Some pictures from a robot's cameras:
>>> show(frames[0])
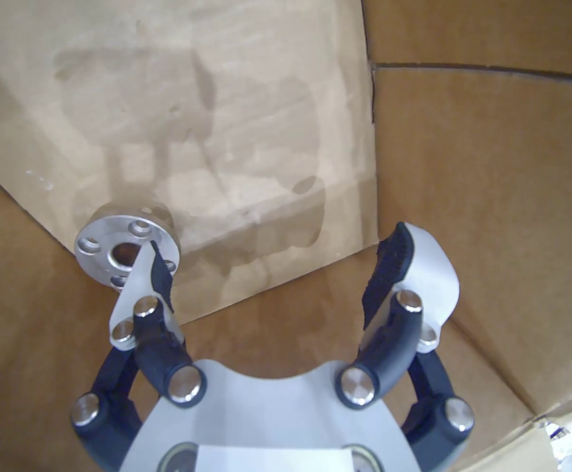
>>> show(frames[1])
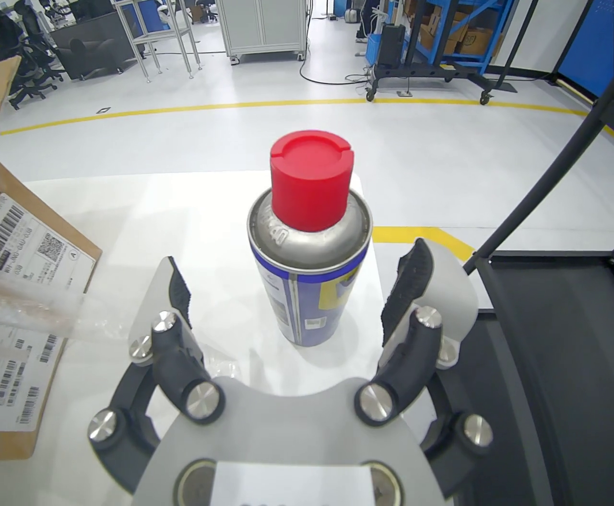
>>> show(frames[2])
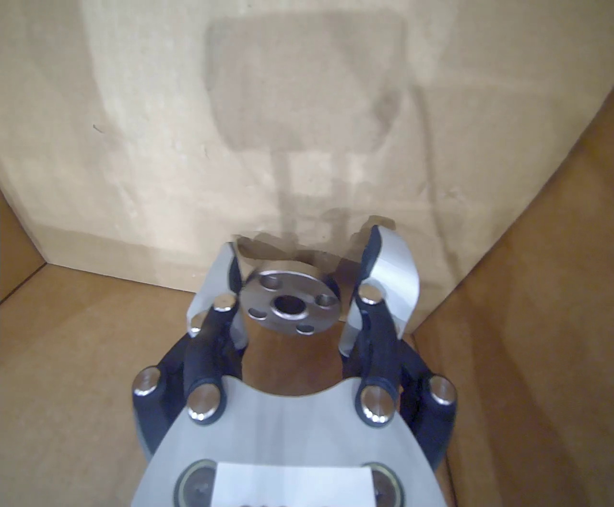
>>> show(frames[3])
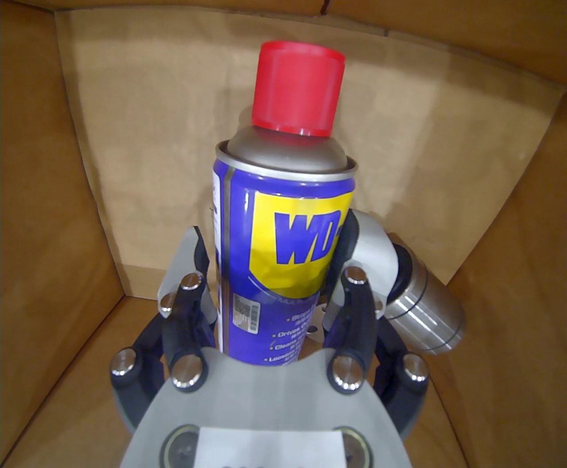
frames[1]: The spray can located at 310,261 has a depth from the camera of 4.0 in.
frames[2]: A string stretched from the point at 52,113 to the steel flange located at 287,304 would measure 6.0 in.
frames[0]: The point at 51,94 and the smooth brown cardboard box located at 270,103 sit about 4.1 in from each other.
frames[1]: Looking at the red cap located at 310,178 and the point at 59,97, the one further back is the point at 59,97.
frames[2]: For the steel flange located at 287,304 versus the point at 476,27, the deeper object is the steel flange located at 287,304.
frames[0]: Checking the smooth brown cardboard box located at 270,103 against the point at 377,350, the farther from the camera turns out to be the smooth brown cardboard box located at 270,103.
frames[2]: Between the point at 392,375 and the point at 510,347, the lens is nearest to the point at 392,375.
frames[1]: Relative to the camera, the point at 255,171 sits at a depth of 15.1 in.
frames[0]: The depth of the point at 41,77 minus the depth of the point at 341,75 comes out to -1.5 in.
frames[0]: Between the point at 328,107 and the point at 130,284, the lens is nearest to the point at 130,284.
